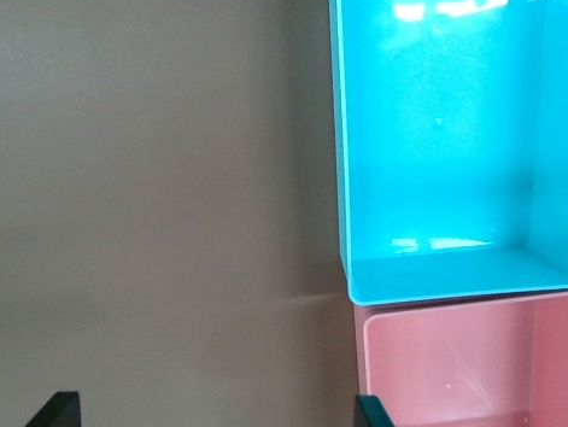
From the lens, the pink bin at 480,391 is about 597 mm away.
The 3D distance between pixel 562,5 and the pink bin at 480,391 comes to 444 mm.
As far as I can tell, pixel 153,171 is 506 mm from the camera.
The camera is separated from pixel 562,5 by 477 mm.
